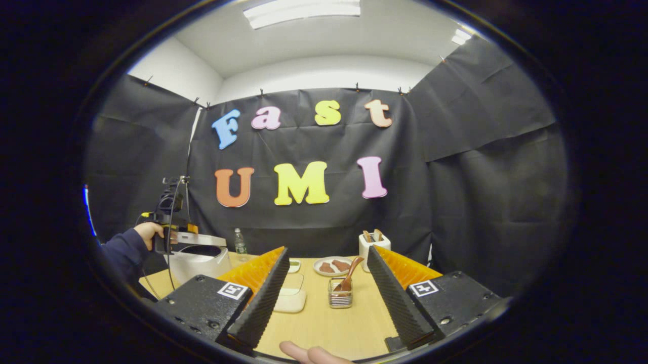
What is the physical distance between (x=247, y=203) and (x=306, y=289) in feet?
2.414

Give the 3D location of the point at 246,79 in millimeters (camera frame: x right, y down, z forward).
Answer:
(-977, -1489, 1411)

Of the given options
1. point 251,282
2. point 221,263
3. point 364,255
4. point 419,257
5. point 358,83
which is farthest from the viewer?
point 358,83

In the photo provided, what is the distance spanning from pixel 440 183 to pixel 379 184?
0.434 meters

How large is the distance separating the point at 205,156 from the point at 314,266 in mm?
1150

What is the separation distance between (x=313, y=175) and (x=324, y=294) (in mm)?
797

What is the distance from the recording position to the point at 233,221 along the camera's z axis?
3.155ft

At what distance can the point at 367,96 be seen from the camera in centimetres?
117.2

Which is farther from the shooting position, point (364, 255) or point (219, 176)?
point (219, 176)

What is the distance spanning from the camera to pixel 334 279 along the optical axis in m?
0.488

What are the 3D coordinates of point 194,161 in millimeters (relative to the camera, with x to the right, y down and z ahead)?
(-1027, -215, 951)

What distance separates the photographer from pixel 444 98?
720mm

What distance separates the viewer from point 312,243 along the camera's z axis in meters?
0.985

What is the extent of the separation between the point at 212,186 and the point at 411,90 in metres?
1.863

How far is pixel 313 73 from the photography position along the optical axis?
1339 mm

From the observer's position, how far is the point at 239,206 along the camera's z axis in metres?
0.987

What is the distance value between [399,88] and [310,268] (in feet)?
5.957

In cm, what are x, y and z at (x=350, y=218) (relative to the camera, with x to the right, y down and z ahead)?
(15.7, 24.1, 100.2)

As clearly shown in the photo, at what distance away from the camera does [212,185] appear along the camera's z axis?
3.187ft

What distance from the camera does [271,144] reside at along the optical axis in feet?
3.545

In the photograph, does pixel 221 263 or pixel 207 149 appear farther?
pixel 207 149

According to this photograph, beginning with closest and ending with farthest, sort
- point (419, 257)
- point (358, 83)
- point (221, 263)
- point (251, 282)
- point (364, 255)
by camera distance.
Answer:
point (251, 282), point (221, 263), point (364, 255), point (419, 257), point (358, 83)

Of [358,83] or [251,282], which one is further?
[358,83]
